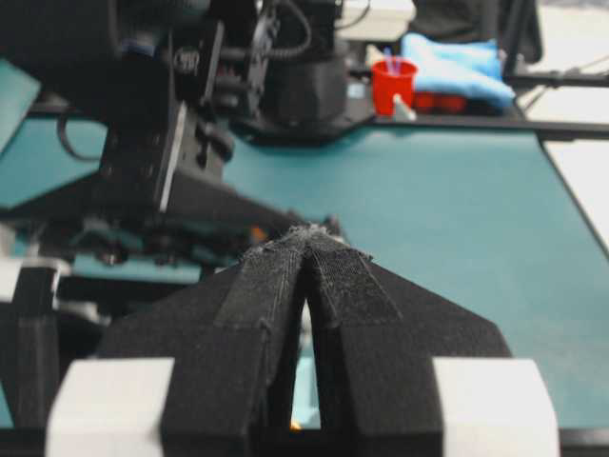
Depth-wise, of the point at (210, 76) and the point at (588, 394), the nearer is the point at (210, 76).
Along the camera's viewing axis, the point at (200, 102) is 225 mm out.
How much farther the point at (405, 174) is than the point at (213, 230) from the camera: 420 mm.
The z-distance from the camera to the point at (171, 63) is 213 mm.
